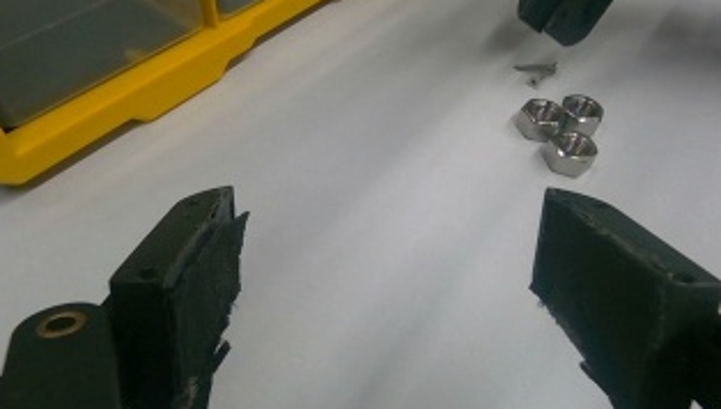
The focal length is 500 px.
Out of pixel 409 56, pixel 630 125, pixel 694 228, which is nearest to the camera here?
pixel 694 228

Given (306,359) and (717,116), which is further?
(717,116)

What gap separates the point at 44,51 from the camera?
0.206 meters

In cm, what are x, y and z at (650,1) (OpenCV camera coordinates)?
(21.3, -15.0, 36.8)

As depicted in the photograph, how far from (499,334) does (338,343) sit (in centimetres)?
6.2

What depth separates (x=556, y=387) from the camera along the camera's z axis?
18.3 centimetres

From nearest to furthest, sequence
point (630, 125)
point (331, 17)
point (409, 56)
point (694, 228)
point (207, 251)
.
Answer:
point (207, 251) < point (694, 228) < point (630, 125) < point (409, 56) < point (331, 17)

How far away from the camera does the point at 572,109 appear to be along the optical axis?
0.886ft

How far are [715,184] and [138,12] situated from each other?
296 millimetres

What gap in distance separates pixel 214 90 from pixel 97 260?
11.7cm

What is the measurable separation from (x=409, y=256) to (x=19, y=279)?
0.160 meters

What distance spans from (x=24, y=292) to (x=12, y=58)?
0.095 meters

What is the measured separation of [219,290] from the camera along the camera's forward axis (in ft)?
0.281

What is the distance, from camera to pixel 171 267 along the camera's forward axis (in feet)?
0.228

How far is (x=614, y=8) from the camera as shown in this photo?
0.358 m

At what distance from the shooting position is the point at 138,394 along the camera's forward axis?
69 mm

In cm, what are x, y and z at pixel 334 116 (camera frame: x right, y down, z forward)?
(-1.5, -4.8, 26.9)

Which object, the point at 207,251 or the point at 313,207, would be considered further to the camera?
the point at 313,207

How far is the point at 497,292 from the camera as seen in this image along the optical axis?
0.206m

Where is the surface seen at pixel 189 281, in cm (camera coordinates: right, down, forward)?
(-2.5, 1.1, 7.2)

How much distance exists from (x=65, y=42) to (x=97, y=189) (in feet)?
0.218

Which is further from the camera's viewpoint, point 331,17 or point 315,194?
point 331,17

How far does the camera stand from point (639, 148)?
26.6cm
